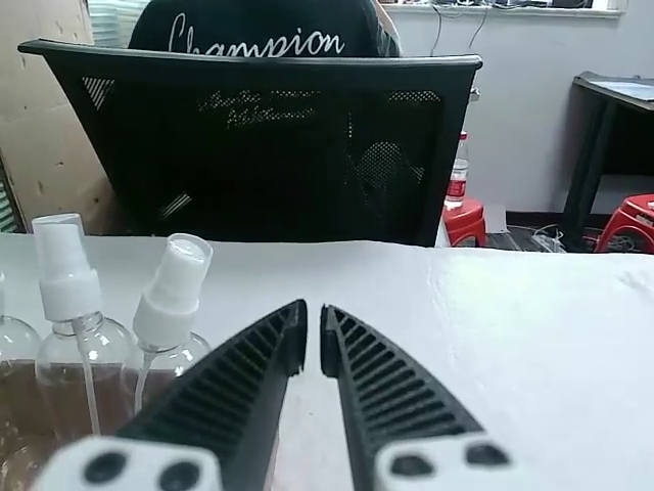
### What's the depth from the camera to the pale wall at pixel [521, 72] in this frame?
About 1930 mm.

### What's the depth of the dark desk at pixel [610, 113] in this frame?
About 1810 mm.

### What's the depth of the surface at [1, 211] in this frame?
About 1001 mm.

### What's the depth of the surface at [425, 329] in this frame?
About 368 mm.

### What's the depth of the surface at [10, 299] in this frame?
About 395 mm.

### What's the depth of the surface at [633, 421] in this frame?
About 289 mm.

